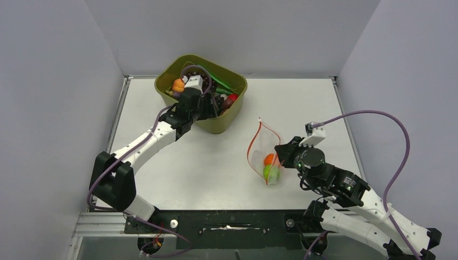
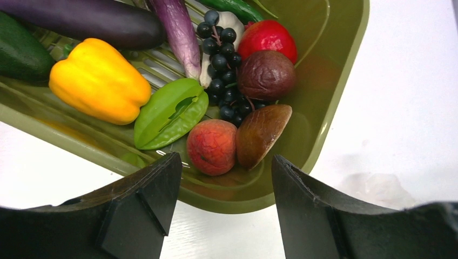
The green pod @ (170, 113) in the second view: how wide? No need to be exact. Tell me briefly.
Roughly 6cm.
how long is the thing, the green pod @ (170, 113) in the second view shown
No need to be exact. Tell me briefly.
I'd say 9cm.
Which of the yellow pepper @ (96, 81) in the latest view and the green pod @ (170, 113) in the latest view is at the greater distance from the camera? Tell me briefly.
It's the green pod.
